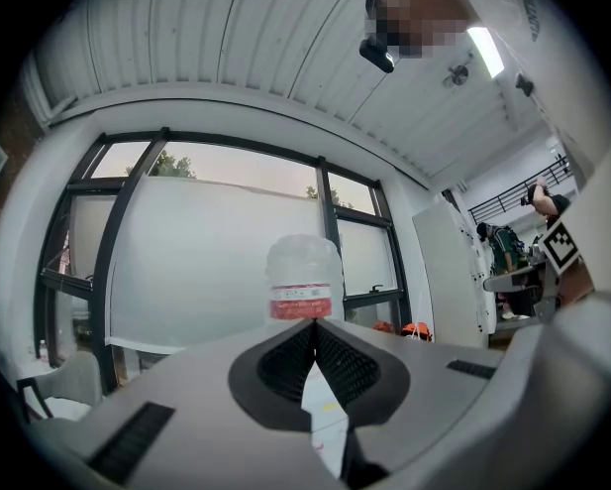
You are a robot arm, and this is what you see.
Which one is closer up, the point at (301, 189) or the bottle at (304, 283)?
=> That's the bottle at (304, 283).
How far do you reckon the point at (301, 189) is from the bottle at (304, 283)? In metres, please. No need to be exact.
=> 1.2 m
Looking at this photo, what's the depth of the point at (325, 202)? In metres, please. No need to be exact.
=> I'd say 1.4 m.
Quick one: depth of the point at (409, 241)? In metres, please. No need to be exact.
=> It's about 1.5 m away.
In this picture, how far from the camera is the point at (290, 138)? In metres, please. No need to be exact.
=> Close to 1.4 m.
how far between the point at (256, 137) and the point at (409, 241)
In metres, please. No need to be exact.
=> Looks like 2.0 m.
